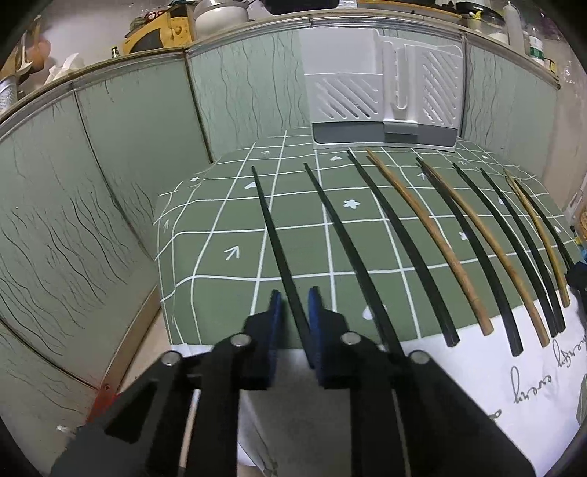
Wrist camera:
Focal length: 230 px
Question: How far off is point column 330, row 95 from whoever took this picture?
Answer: about 24.8 cm

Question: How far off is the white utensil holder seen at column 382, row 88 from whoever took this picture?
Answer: about 23.1 cm

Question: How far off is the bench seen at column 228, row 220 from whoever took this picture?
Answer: about 19.7 cm

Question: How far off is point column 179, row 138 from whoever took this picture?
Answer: about 65.2 cm

